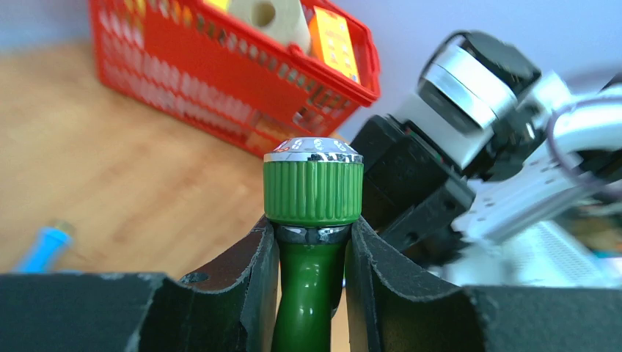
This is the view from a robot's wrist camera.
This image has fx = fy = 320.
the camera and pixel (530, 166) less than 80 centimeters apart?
yes
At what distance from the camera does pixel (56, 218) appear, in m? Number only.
0.377
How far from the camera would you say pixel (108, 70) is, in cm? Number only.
50.4
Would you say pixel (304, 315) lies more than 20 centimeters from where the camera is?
no
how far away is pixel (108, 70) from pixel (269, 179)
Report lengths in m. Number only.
0.532
